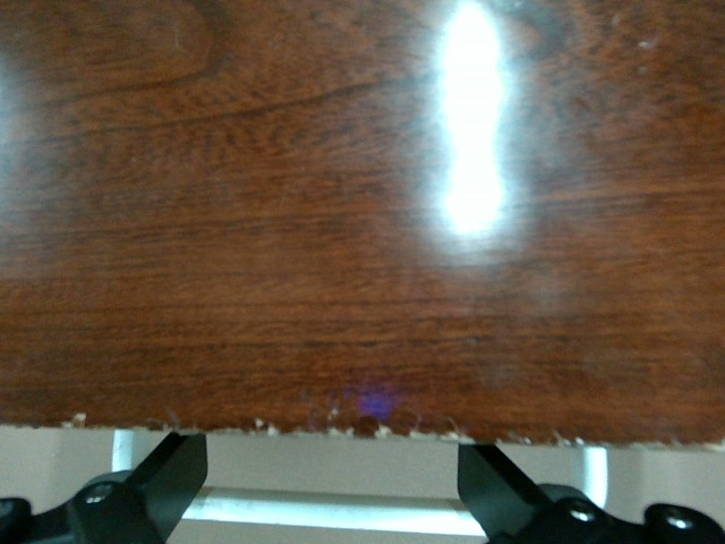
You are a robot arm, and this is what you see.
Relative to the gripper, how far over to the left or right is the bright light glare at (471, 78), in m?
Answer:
right 0.037 metres
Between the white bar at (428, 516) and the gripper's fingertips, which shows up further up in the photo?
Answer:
the gripper's fingertips
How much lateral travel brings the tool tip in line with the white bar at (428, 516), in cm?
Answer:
right 3.1 centimetres
